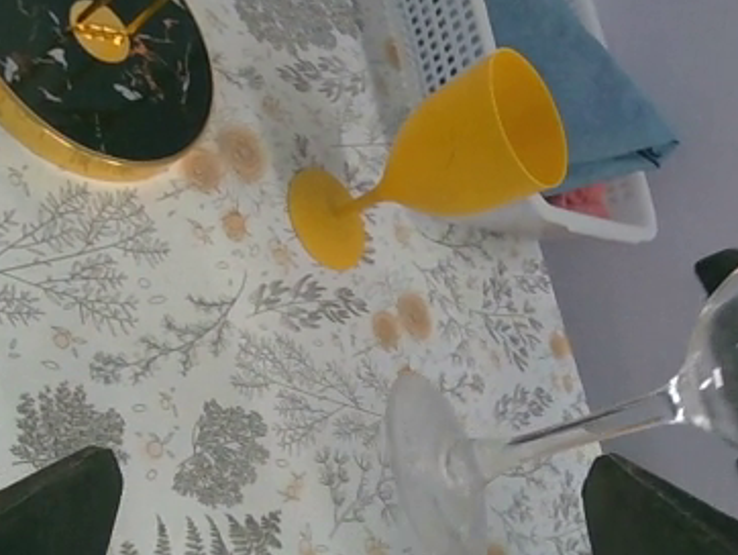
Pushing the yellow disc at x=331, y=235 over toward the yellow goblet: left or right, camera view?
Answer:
right
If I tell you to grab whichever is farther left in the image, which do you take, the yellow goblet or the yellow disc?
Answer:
the yellow disc
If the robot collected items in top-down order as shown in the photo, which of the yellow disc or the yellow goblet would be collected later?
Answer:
the yellow disc
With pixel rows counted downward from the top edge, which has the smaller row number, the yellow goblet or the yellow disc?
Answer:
the yellow goblet
